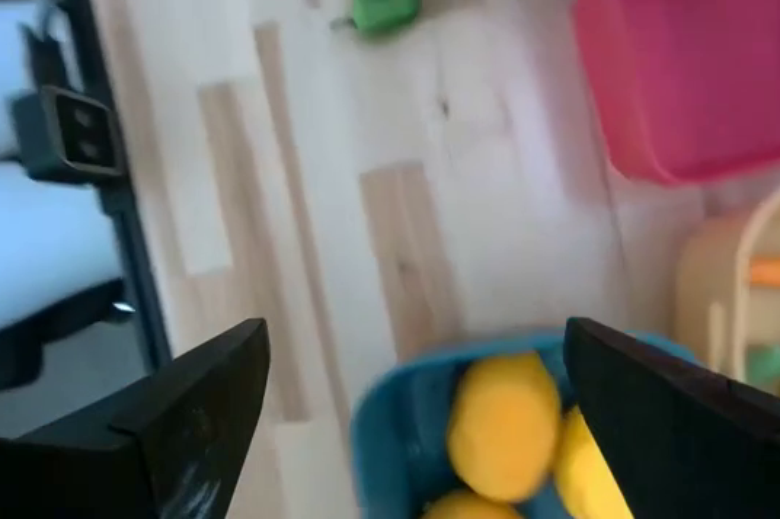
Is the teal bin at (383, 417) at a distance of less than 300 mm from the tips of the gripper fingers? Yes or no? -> yes
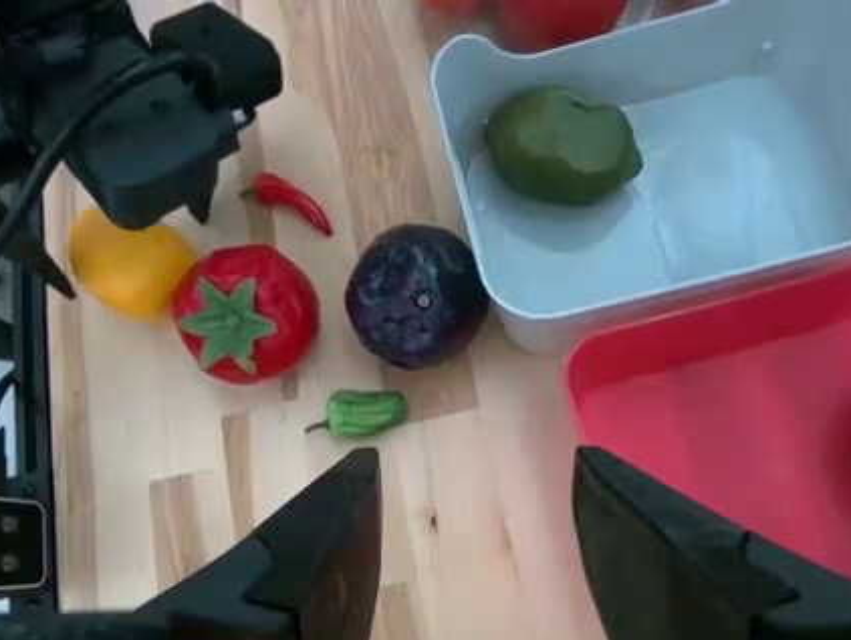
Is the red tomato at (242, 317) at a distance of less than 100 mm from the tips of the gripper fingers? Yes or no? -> no
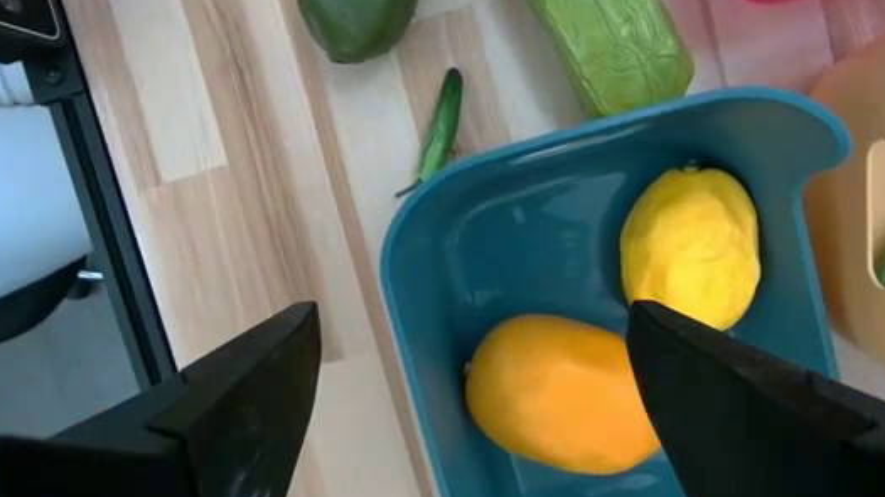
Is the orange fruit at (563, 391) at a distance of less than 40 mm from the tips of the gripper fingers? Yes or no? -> no
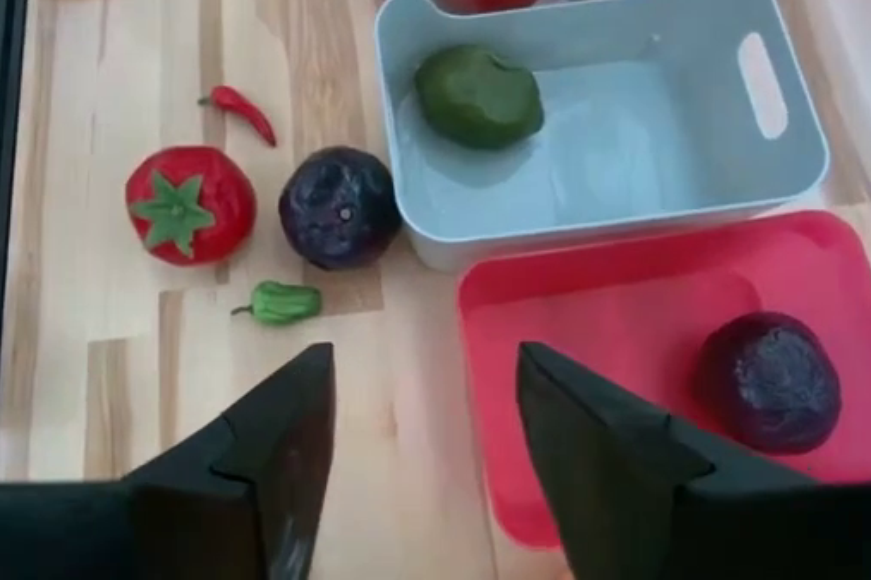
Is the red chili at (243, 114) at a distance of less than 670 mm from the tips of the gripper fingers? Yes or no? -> yes
